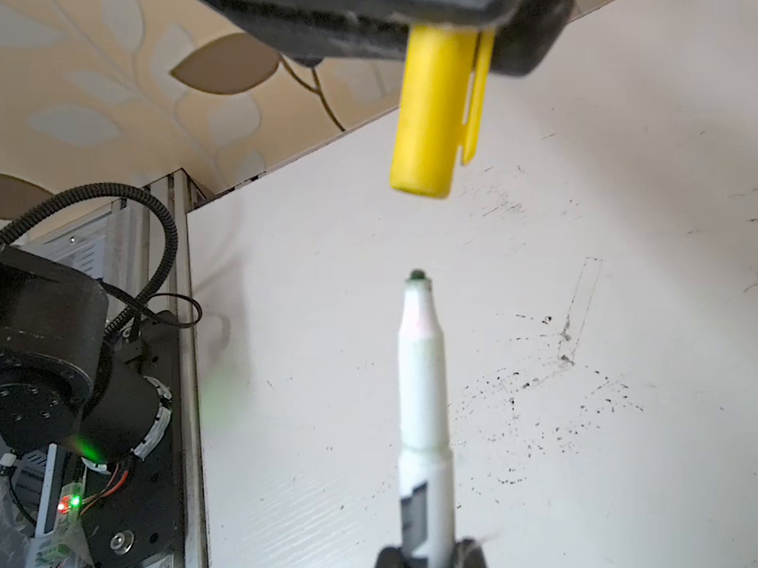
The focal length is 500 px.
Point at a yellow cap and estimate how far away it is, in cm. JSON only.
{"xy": [450, 53], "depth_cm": 8.0}
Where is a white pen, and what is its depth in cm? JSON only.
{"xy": [426, 455], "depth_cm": 8.5}
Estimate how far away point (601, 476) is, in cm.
28.8
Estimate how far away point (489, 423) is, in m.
0.324
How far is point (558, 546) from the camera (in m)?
0.274
